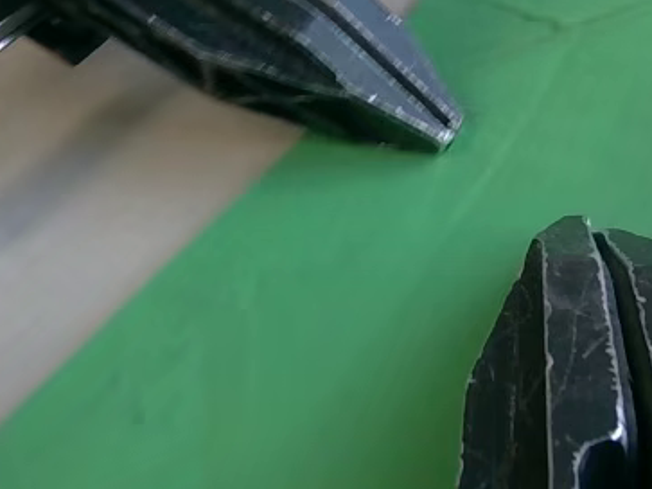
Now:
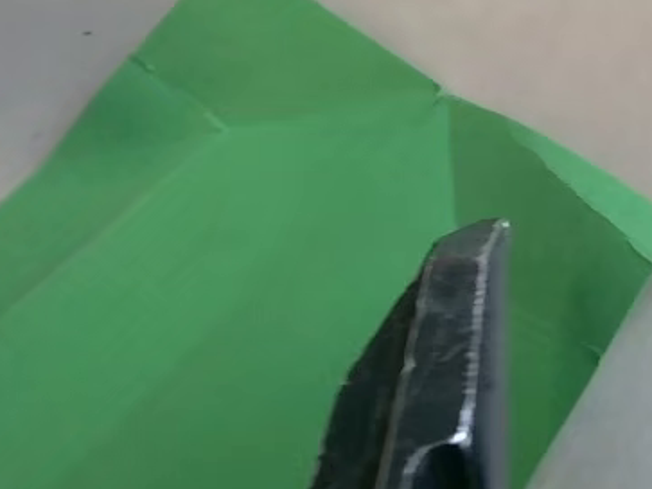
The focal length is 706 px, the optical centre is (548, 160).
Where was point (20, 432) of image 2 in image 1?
[304, 473]
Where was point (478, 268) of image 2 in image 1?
on the gripper
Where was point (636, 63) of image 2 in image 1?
out of view
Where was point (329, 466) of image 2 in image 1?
on the gripper
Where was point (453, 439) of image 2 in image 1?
on the gripper
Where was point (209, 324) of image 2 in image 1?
hidden
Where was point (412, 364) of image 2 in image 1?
on the gripper
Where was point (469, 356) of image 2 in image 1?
on the gripper
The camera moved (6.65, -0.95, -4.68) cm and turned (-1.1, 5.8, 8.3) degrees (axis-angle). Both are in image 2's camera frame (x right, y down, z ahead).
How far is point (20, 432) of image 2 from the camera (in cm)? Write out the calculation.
Match in image 1: (304, 473)
Lens distortion: too large to triangulate
Depth by eye: about 13.1 cm
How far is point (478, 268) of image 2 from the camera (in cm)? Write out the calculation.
Match in image 1: it moves with the camera, so can't triangulate
Depth by eye: about 7.7 cm
